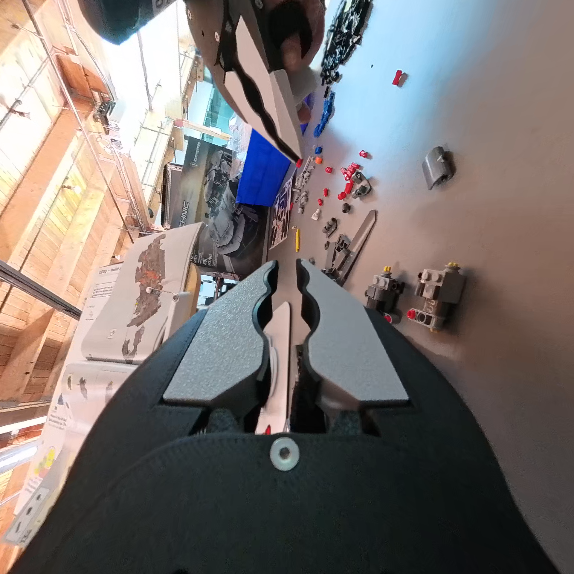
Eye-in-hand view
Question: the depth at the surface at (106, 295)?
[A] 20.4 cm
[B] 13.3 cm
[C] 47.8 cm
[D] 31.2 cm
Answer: C

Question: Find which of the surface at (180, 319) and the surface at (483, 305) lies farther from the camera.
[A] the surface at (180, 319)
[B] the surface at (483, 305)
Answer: A

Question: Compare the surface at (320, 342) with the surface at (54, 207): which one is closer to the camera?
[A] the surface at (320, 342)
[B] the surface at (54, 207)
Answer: A

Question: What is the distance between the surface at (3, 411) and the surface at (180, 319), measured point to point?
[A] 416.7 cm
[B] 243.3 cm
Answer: A

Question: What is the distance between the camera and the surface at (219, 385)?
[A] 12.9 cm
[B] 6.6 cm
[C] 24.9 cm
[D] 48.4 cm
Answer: B

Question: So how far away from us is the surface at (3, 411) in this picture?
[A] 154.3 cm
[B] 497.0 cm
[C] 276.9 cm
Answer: C

